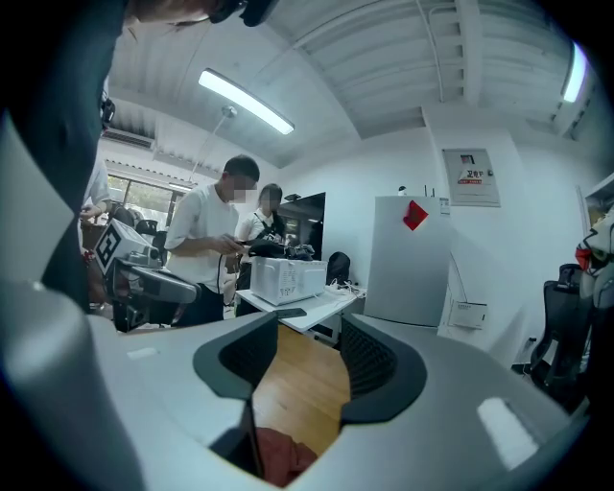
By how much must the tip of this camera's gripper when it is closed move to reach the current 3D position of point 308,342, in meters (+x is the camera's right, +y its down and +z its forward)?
(0.006, 0.311, 0.364)

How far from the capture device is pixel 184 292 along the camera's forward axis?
0.14 meters

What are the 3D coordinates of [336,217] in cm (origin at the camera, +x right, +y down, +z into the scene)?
(35.6, -33.6, 182.9)

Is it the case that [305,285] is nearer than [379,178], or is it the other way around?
[305,285]

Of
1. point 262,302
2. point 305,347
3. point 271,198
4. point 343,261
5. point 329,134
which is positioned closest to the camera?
point 305,347

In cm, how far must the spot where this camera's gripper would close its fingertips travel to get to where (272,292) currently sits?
68.7

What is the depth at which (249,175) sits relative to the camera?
2.041 ft

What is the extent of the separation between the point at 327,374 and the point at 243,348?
0.41 metres

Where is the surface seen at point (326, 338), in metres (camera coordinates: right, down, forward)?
(0.221, 1.161, 1.587)

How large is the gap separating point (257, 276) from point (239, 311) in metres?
0.34

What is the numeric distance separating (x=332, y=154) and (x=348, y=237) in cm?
135.6

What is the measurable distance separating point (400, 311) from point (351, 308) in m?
0.69

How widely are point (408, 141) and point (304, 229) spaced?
157.9 cm

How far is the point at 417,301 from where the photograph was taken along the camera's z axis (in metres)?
0.72

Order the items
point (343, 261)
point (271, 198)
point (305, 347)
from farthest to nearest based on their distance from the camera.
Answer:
1. point (343, 261)
2. point (271, 198)
3. point (305, 347)

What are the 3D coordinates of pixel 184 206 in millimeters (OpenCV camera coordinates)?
(-522, -155, 493)

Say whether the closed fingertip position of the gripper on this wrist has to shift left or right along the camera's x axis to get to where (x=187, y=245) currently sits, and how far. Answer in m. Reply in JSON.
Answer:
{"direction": "left", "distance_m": 0.502}

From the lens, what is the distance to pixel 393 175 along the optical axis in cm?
135.6

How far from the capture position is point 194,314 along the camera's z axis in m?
0.52

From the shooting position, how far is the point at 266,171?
3052 millimetres

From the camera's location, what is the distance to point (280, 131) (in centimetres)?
162.0

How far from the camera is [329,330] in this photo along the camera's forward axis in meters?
1.57

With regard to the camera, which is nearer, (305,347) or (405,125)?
(305,347)

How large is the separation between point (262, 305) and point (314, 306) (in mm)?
290

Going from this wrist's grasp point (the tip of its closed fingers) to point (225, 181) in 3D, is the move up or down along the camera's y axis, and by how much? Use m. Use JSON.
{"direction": "up", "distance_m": 0.344}

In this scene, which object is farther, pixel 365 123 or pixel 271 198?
pixel 365 123

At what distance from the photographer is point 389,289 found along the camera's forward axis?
2.717 feet
